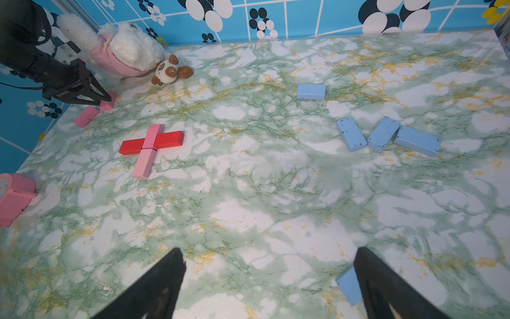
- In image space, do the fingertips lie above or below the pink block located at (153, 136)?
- below
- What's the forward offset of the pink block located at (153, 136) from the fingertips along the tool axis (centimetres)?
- approx. 32.0 centimetres
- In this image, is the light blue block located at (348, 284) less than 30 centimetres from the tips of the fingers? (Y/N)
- Y
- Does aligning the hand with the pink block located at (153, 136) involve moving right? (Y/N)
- N
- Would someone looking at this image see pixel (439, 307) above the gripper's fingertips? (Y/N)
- N
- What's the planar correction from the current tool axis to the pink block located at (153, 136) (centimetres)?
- left 26.1 centimetres, then down 5.7 centimetres
